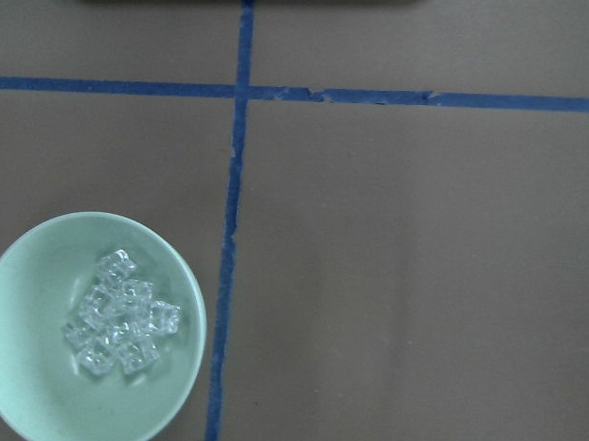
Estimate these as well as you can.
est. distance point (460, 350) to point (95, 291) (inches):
10
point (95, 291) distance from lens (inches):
12
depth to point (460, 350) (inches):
11
